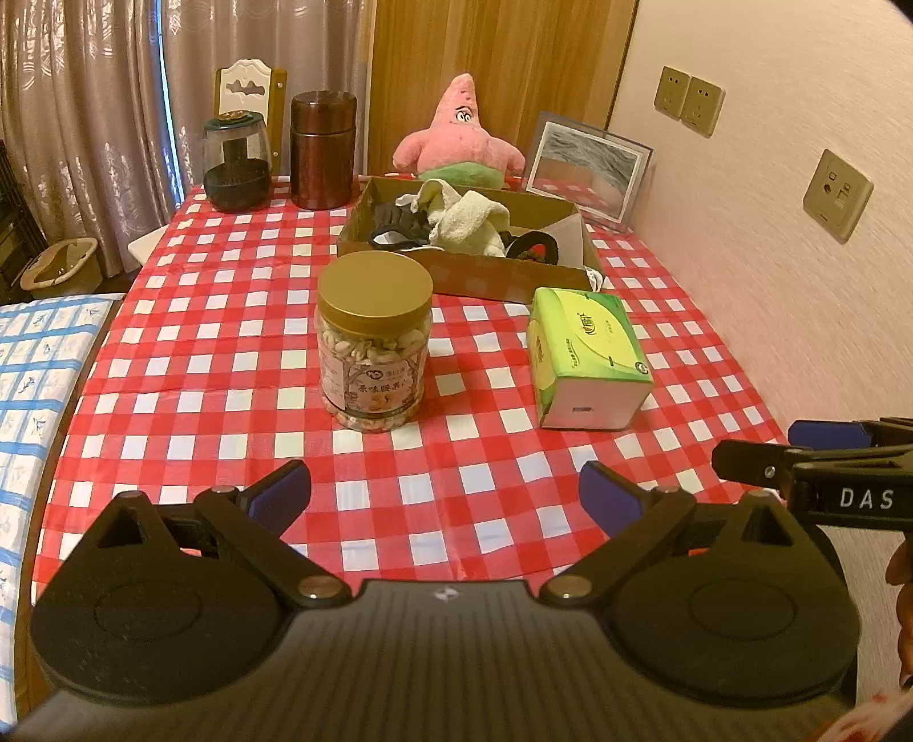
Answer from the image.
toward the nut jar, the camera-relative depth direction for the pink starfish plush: closer
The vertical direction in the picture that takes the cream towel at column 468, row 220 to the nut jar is down.
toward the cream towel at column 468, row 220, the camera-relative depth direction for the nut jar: farther
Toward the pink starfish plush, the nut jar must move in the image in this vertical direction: up.
